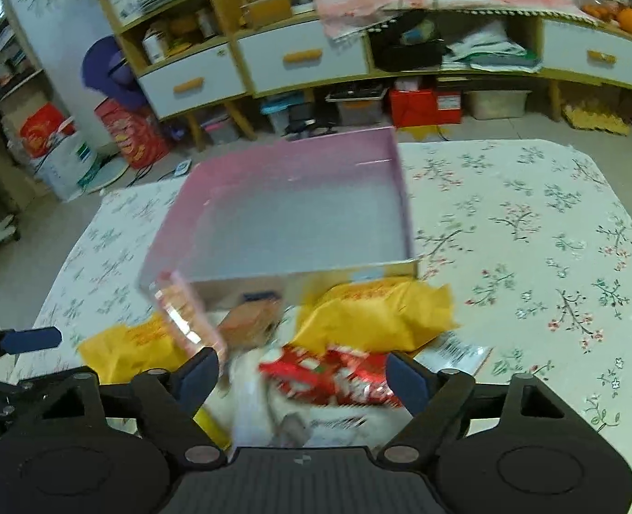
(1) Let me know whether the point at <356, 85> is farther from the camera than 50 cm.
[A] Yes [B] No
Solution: A
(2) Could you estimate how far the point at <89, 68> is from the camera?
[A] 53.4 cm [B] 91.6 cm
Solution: B
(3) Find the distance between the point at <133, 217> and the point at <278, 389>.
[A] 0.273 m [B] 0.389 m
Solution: B
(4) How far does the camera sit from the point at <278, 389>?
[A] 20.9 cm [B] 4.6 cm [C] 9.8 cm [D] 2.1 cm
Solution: A
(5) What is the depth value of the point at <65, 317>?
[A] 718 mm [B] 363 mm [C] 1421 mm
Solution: B
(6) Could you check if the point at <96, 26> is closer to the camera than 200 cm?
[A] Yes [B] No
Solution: A
